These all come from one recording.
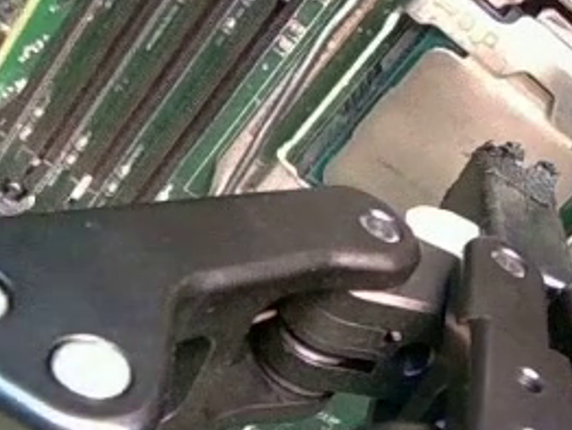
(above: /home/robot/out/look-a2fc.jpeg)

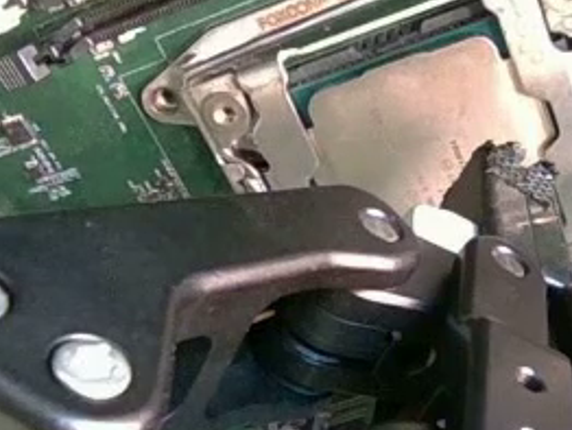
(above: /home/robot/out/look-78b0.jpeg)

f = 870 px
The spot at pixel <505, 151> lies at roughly 6.1 in from the camera.
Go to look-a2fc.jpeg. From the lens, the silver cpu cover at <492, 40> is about 6.2 in away.
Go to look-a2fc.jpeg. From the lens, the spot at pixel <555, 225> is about 5.5 in away.
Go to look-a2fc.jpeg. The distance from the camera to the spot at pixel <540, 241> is 5.2 in.
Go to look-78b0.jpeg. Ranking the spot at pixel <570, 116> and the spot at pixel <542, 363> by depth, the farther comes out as the spot at pixel <570, 116>.
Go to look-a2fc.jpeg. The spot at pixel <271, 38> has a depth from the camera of 6.7 in.
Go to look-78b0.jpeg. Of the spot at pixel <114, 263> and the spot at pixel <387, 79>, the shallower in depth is the spot at pixel <114, 263>.
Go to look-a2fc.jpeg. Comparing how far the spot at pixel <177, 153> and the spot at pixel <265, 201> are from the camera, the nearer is the spot at pixel <265, 201>.
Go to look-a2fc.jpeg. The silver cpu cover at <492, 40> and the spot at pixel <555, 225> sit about 1.5 in from each other.
